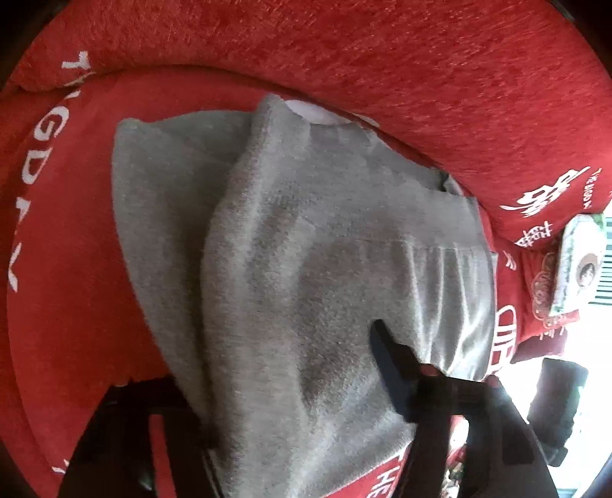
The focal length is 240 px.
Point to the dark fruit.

dark fruit not found

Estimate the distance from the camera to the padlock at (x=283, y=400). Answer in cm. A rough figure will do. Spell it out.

not in view

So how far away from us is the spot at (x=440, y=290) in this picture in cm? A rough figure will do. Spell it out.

eighteen centimetres

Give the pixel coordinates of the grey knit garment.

(x=306, y=249)

